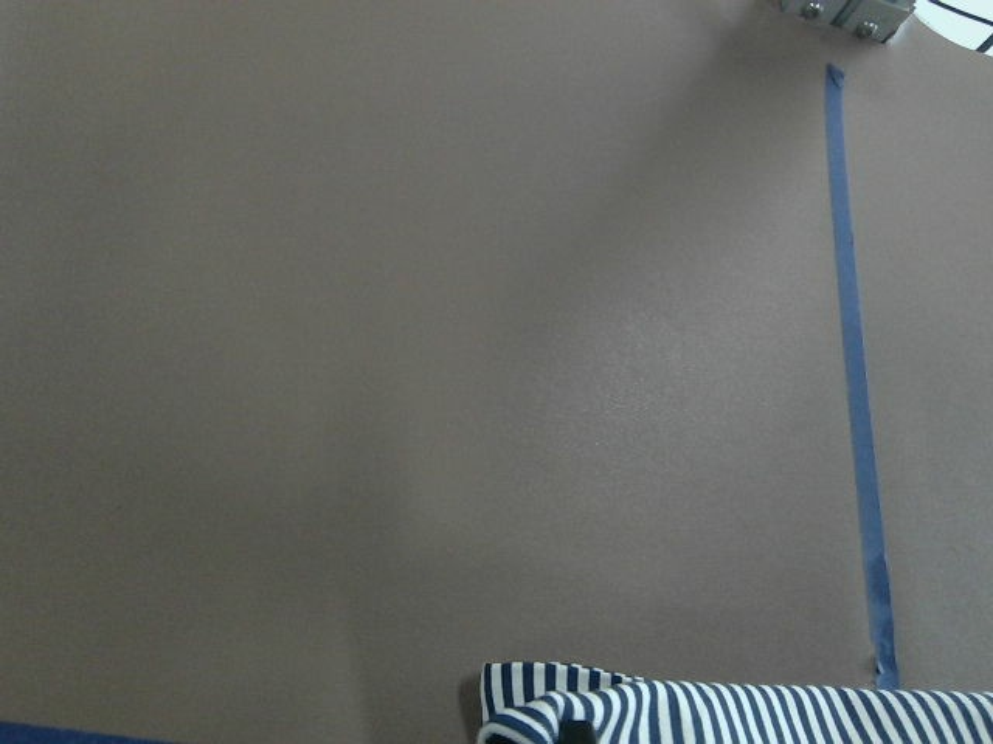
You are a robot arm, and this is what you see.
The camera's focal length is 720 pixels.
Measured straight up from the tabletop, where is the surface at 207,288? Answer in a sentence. Relative to the tabletop, the height of the surface at 207,288 is 0.0 in.
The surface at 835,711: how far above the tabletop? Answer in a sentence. Measured up from the tabletop, the surface at 835,711 is at 0.7 in.
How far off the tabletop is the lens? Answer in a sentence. The lens's height over the tabletop is 9.5 in.
